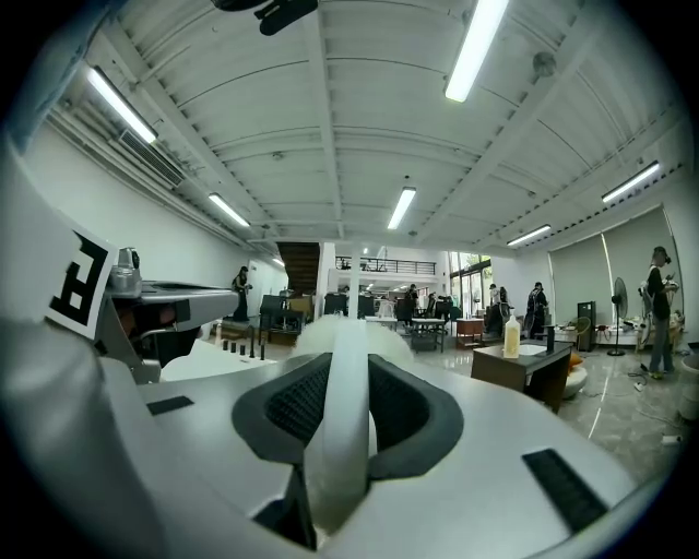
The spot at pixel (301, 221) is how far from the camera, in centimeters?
330.6
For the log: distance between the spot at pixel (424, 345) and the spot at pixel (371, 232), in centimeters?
318.4
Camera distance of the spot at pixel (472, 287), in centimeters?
526.3
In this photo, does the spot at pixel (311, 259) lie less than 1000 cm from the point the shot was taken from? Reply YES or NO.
YES
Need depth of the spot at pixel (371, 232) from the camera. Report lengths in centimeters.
417.3
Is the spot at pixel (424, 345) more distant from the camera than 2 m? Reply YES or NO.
YES
